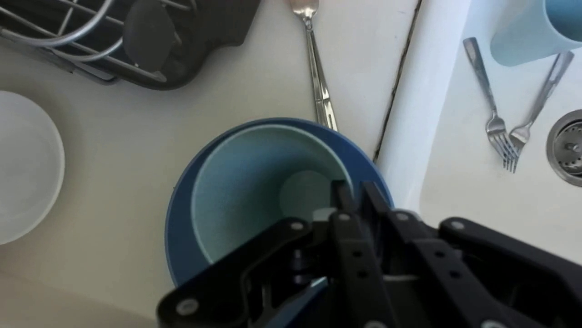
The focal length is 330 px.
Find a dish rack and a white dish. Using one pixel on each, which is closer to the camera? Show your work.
Dish rack: at (150, 41), depth ≈ 20.9 cm
White dish: at (27, 168), depth ≈ 31.5 cm
Compare the depths: 20.9 < 31.5
Closer to the camera: dish rack
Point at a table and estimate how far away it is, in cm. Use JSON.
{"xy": [113, 136], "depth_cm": 32.0}
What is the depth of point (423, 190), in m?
0.47
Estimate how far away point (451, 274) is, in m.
0.09
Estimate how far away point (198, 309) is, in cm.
8.3
